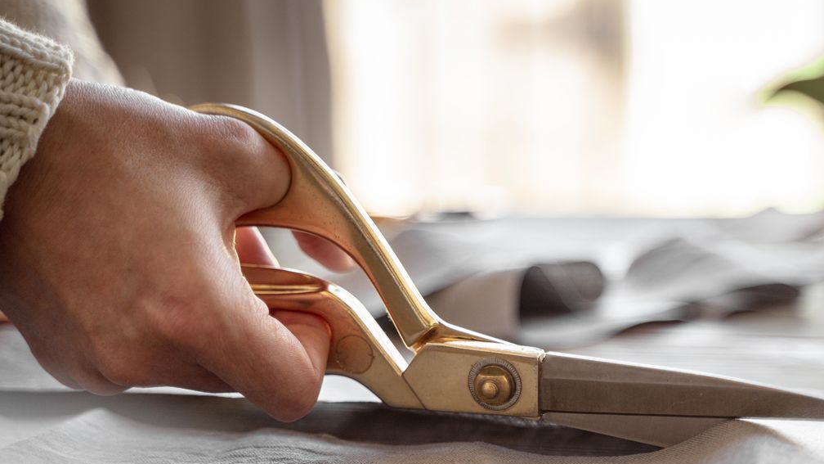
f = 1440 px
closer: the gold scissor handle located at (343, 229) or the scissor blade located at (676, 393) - The scissor blade
